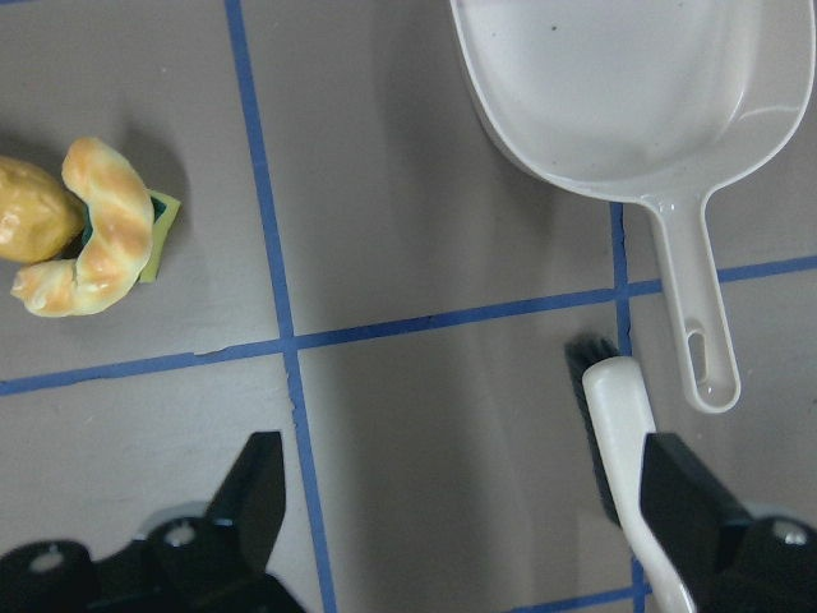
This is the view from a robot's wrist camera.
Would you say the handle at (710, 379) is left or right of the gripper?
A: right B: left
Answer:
A
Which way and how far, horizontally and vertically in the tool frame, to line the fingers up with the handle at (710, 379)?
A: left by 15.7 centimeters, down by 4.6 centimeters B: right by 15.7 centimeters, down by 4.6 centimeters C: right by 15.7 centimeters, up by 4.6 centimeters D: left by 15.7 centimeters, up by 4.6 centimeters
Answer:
B
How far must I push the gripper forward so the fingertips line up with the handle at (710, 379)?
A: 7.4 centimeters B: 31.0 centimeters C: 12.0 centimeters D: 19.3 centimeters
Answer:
D
